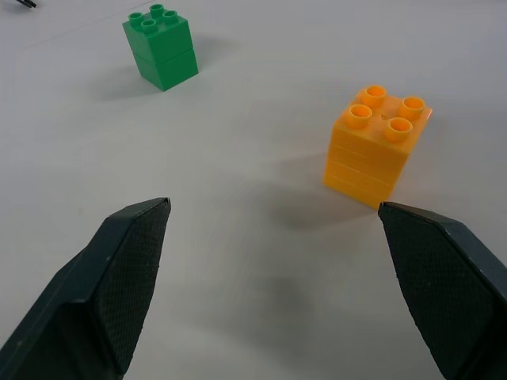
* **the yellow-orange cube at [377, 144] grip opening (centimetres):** 3
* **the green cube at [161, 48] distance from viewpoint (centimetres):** 21
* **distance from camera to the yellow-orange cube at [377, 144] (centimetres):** 13
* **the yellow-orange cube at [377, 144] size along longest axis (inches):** 2
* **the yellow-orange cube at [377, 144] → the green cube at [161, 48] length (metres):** 0.16
